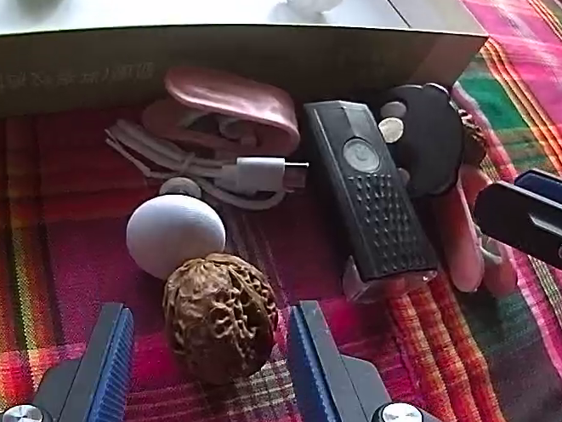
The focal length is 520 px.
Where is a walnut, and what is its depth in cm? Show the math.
Position in the image: (219, 305)
Opposite edges: (206, 256), (236, 378)
Size in the image = √((236 − 206)² + (378 − 256)²) = 126 px
Real size ≈ 3.0 cm
Depth = focal length × real size ÷ size in the image = 520 × 3.0 ÷ 126 = 12.4 cm
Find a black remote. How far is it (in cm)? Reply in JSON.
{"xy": [389, 244], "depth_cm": 14.4}
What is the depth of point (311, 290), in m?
0.156
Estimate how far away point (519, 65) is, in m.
0.282
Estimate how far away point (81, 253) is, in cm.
14.4
